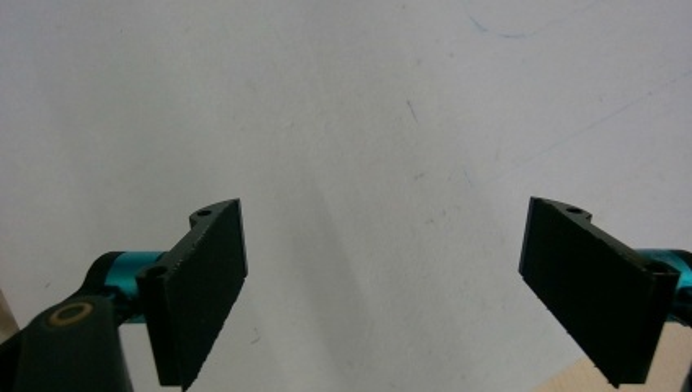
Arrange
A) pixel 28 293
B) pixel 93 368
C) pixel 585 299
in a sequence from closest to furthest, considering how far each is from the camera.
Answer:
pixel 93 368, pixel 585 299, pixel 28 293

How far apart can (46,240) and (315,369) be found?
0.515 feet

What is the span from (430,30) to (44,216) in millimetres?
242

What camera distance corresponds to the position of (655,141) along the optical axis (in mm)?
237

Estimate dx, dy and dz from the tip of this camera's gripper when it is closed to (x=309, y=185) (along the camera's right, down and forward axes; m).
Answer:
(-0.029, -0.012, 0.091)

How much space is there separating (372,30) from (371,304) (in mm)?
164

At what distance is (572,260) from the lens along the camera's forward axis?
0.082 metres

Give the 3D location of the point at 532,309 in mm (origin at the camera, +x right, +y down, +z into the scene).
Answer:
(114, 69, 214)

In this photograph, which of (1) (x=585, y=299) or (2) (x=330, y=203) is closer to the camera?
(1) (x=585, y=299)

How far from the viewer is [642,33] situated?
24.2 centimetres

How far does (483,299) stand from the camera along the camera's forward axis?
211 millimetres

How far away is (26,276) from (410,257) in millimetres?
203

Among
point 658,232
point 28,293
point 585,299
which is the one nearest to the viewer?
point 585,299

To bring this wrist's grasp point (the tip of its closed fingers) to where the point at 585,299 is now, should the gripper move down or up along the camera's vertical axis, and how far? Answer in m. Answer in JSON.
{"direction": "down", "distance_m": 0.017}

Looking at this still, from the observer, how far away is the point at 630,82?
0.781 feet

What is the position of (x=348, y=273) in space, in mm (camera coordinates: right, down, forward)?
(2, 44, 202)

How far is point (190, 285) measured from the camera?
0.071 meters

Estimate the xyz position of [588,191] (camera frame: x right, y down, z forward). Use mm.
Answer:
(156, -2, 227)

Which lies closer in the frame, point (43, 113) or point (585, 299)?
point (585, 299)

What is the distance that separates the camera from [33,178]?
184 mm

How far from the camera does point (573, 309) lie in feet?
0.268

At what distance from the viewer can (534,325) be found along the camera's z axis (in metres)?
0.214

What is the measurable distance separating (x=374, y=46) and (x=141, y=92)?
0.448ft

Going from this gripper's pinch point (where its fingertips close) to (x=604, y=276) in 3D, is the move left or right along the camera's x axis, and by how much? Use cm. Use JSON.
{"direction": "right", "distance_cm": 4.5}

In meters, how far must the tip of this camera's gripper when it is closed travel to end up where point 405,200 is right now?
0.101

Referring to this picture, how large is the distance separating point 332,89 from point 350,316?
13.2 cm

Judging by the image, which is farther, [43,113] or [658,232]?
[658,232]
